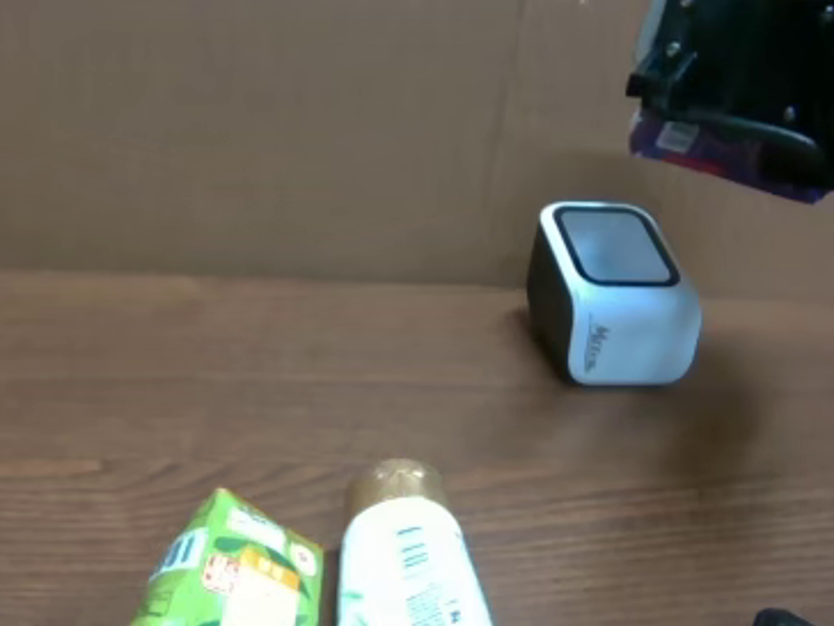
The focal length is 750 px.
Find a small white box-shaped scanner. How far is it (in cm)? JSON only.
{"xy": [615, 296], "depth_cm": 47.7}
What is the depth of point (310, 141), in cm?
57.8
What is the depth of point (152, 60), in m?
0.548
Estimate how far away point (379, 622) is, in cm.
26.9
